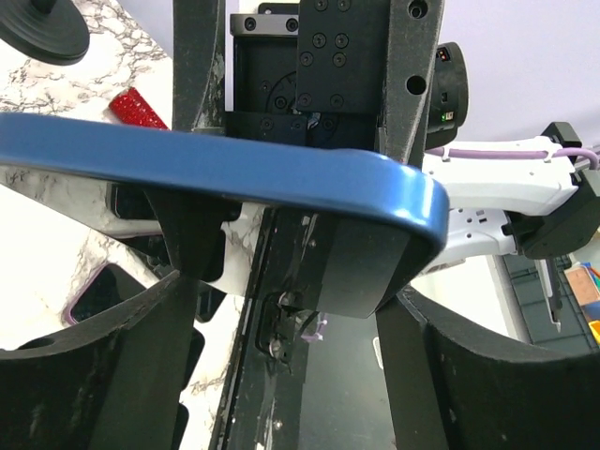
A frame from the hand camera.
**How far is the surface at (457,276) from me, looking through this camera?**
~2410 mm

**How far away from the viewer does the surface at (22,219) sit?**
~325 mm

**What's the camera depth reading for the surface at (355,47)?**
~160 mm

**Under 4300 mm from the camera, the surface at (530,304)?**
yes

**Pick the nearer of the surface at (272,111) and the surface at (210,185).**
the surface at (210,185)

**How much distance lies between the surface at (22,219) and the surface at (355,47), point to point?**
~327 mm

**Guess how far the surface at (517,81) is from the lens.**
~609 mm

